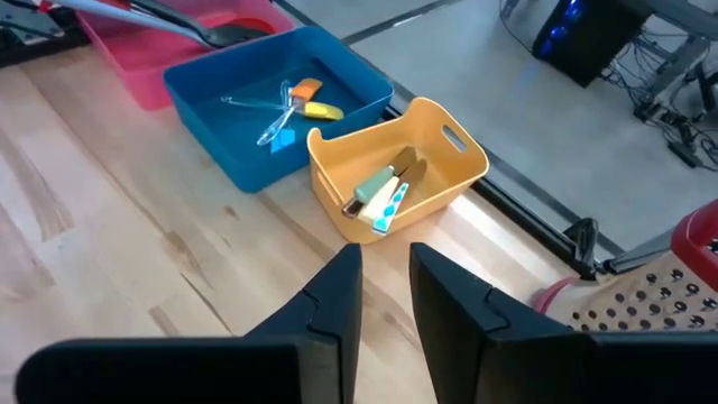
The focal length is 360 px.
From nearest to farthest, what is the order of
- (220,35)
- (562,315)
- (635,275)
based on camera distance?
(635,275) → (562,315) → (220,35)

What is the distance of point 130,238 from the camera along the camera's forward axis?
0.387m

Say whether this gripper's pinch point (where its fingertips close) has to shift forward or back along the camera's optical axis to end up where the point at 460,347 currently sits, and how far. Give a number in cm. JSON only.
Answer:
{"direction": "back", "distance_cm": 4.2}

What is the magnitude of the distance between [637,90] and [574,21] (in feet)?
2.220

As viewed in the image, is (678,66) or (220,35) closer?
(220,35)

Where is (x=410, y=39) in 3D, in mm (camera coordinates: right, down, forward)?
(335, -1003, 2301)

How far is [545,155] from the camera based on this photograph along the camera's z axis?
193.3 centimetres

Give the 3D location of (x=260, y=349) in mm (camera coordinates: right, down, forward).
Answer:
(-9, 15, 35)

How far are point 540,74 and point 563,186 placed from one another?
3.119 ft

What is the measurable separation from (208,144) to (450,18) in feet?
8.436

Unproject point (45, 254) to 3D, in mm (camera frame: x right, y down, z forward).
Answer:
(-310, 55, 360)

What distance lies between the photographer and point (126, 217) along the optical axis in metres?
0.399

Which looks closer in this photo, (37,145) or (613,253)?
(37,145)

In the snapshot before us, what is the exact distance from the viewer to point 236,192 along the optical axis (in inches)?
17.51

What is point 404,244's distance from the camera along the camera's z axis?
1.478ft

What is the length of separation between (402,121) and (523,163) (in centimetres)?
157.4

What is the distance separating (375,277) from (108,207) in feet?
1.008

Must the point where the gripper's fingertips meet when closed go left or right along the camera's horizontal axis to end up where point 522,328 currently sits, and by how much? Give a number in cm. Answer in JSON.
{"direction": "right", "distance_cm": 1.6}

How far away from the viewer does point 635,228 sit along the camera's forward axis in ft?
5.758

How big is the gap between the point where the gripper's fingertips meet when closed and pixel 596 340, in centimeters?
7.5

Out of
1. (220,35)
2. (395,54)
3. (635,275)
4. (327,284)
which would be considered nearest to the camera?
(327,284)

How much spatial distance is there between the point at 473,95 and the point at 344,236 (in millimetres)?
1921

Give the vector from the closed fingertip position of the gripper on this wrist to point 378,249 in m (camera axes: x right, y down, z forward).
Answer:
(0.015, 0.042, 0.330)

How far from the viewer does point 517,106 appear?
2.135 metres

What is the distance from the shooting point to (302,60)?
593mm

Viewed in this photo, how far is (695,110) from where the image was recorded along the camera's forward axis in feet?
7.909

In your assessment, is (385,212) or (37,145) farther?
(37,145)
